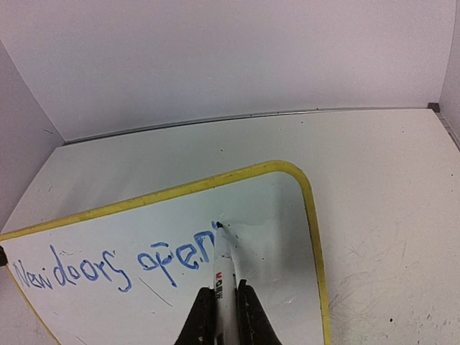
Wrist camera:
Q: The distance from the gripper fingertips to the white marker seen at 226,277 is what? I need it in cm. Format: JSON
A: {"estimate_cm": 0.9}
